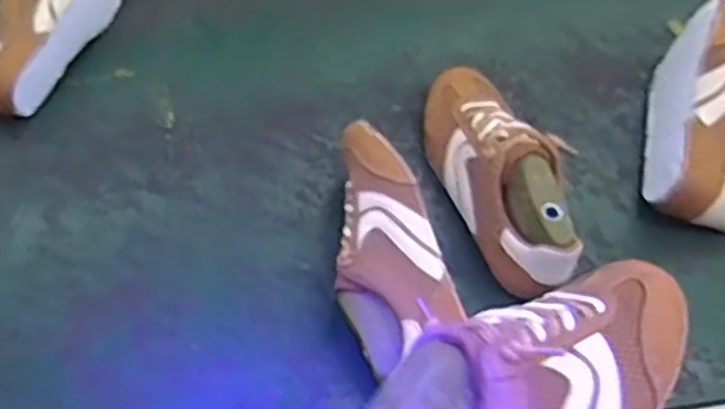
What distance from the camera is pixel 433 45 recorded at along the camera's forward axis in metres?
0.867

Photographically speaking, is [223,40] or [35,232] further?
[223,40]

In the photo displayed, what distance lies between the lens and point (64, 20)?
2.386 ft

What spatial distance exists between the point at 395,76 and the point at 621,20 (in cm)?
26.2

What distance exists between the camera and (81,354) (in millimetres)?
615

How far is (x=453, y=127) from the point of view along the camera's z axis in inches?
29.73

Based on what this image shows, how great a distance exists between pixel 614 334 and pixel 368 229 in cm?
26.1

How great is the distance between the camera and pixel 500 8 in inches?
35.62

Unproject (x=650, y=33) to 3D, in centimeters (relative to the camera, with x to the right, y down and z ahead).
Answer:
(29.5, -17.9, 90.5)

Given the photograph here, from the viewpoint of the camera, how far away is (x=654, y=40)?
900 mm

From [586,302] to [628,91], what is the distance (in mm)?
476

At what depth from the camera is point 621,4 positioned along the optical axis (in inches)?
36.51

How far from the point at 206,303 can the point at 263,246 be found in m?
0.076

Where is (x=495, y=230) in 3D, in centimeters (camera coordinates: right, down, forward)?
(10.8, 2.3, 69.4)

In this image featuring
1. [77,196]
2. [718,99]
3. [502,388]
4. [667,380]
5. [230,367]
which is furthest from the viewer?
[718,99]

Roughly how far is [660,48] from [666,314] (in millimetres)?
518

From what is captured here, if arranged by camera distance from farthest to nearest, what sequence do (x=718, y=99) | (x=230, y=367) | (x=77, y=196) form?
(x=718, y=99), (x=77, y=196), (x=230, y=367)

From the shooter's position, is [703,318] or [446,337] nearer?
[446,337]

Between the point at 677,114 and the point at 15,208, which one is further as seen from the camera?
the point at 677,114

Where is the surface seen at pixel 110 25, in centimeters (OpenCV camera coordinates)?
(-27.1, -19.4, 81.2)

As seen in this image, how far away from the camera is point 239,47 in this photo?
0.825 meters

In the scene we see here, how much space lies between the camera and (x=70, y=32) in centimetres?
74.4

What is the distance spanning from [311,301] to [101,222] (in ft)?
0.673
